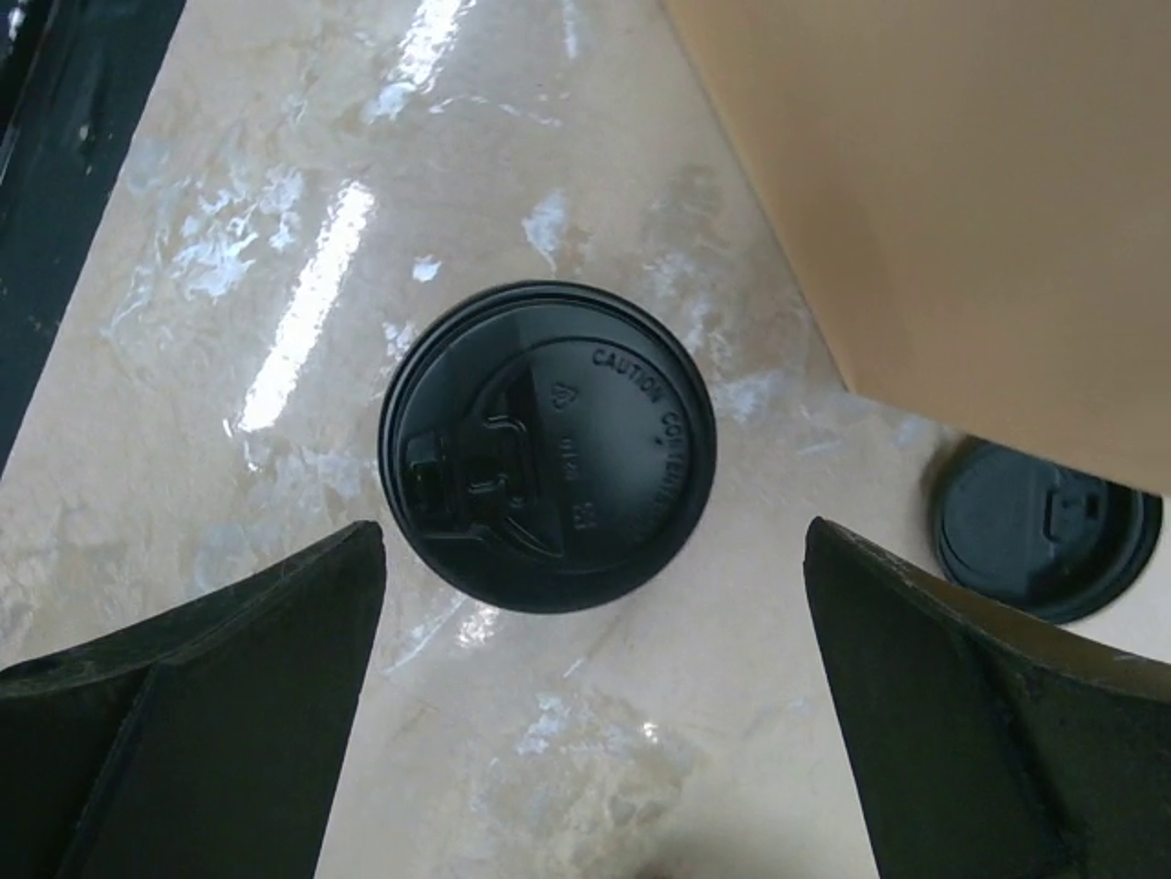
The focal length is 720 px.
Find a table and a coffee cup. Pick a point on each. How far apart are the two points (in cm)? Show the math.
Table: pixel (238, 238), depth ≈ 25.7 cm
Coffee cup: pixel (544, 447), depth ≈ 18.5 cm
Offset in the image plane ≈ 13.8 cm
Depth offset = 25.7 - 18.5 = 7.2 cm
Total distance = sqrt(offset in the image plane^2 + depth offset^2) = sqrt(13.8^2 + 7.2^2) = 15.6 cm
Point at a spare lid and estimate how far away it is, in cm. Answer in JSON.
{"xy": [1043, 531], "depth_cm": 30.6}
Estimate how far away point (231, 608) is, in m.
0.095
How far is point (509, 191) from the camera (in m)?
0.265
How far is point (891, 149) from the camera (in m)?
0.177
